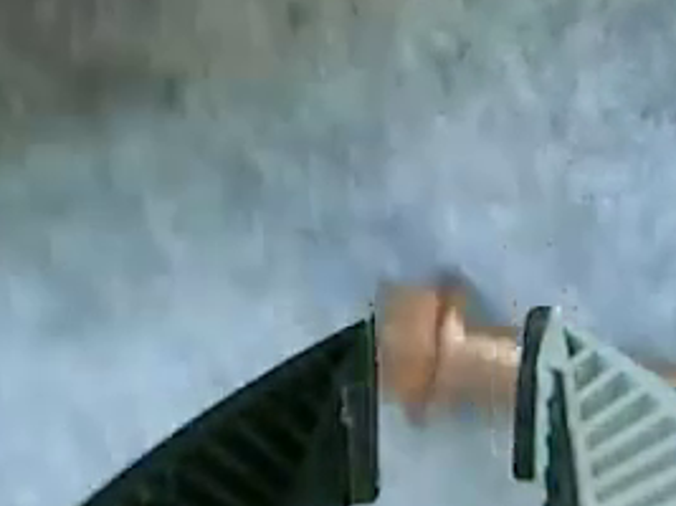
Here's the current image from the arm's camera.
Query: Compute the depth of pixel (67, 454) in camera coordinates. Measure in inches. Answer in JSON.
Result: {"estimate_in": 6}
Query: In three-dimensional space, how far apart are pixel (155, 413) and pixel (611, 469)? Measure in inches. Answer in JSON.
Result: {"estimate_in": 3}
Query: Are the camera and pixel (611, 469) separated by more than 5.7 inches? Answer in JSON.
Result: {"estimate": false}
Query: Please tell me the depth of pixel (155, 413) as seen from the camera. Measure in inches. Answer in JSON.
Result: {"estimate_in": 6}
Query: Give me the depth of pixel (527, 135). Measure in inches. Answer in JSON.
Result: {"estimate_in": 5}
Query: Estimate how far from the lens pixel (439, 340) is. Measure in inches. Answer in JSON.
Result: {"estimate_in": 6}
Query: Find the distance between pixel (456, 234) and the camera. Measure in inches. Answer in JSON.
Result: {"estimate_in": 6}
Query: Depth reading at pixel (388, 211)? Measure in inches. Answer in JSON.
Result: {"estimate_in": 6}
